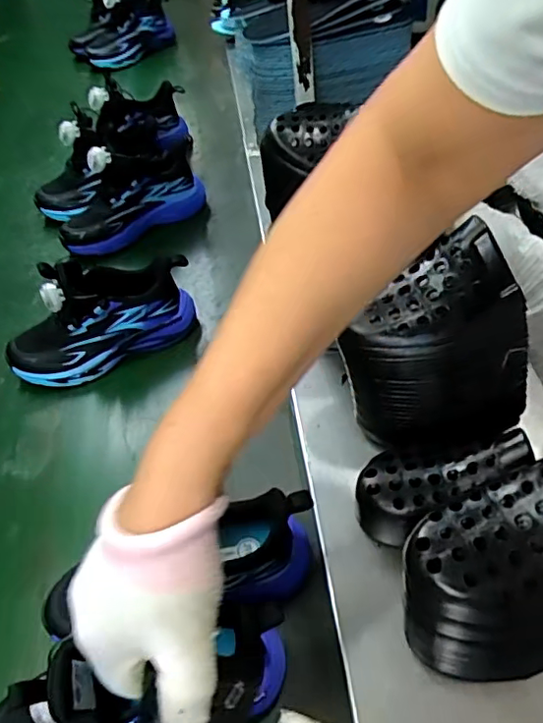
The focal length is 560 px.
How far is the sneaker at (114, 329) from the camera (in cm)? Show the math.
Edge pixels: (10, 340), (191, 332)
Actual span across the line of sight ≈ 20.2 cm
Apparent span = √((191 - 10)² + (340 - 332)²) = 181 px
Distance = focal length · actual span / apparent span = 560 · 20.2 / 181 = 62.5 cm
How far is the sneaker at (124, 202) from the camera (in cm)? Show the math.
Edge pixels: (60, 241), (197, 176)
Actual span across the line of sight ≈ 21.3 cm
Apparent span = √((197 - 60)² + (241 - 176)²) = 152 px
Distance = focal length · actual span / apparent span = 560 · 21.3 / 152 = 78.5 cm
